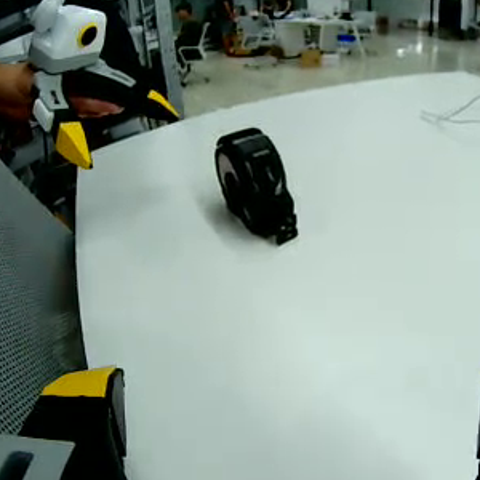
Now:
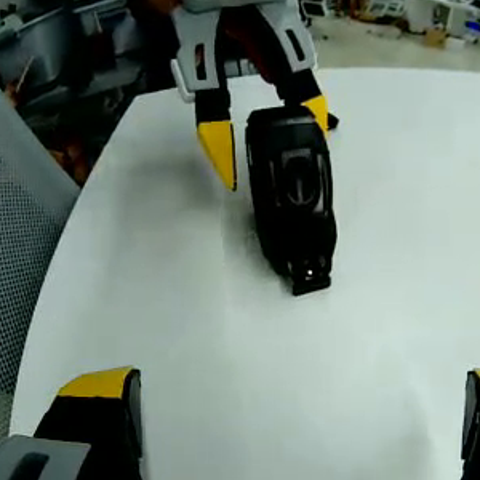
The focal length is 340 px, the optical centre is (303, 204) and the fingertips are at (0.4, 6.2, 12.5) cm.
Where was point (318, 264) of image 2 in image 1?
[287, 222]
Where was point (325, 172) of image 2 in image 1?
[279, 162]
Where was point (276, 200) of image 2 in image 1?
[254, 185]
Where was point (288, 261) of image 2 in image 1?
[268, 223]
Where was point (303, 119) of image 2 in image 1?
[256, 134]
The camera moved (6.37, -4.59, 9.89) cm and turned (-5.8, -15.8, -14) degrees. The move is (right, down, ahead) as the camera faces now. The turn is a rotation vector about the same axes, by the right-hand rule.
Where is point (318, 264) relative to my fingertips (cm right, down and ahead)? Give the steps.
Match in image 1: (287, 222)
Lens distortion: small
With the camera's turn undone = (287, 222) rotated by (5.8, 15.8, 14) degrees = (382, 195)
Parallax in y = 195 − 264 = -69 px
Pixels from centre = 195 − 204 = -9 px
Depth = (focal length × move down − pixels from centre × move ahead) / parallax = (340 × (-4.59) − (-9) × 9.89) / (-69) = (-1560.6 − (-89.01)) / (-69) = -1471.59 / (-69) = 21.3 cm
Right of the camera ≈ 1.0 cm
Down from the camera ≈ 3.9 cm
From the fingertips = (right, down, depth) − fingertips = (1.0, 3.9, 21.3) − (0.4, 6.2, 12.5) = (0.6, -2.3, 8.8) cm
Is that point where the fingertips would close? no
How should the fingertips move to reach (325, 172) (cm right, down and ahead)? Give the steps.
Match in image 1: (279, 162)
Lens distortion: small
With the camera's turn undone = (279, 162) rotated by (5.8, 15.8, 14) degrees = (389, 132)
Parallax in x = 389 − 325 = 64 px
Pixels from centre = 389 − 303 = 86 px
Depth = (focal length × move right − pixels from centre × move ahead) / parallax = (340 × 6.37 − 86 × 9.89) / 64 = (2165.8 − 850.54) / 64 = 1315.26 / 64 = 20.6 cm
Right of the camera = (x − centre x) × depth / focal length = (325 − 303) × 20.6 / 340 = 1.3 cm
Down from the camera = (y − centre y) × depth / focal length = (172 − 204) × 20.6 / 340 = -1.9 cm
From the fingertips = (right, down, depth) − fingertips = (1.3, -1.9, 20.6) − (0.4, 6.2, 12.5) = (0.9, -8.1, 8.1) cm
Is that point where the fingertips would close? no
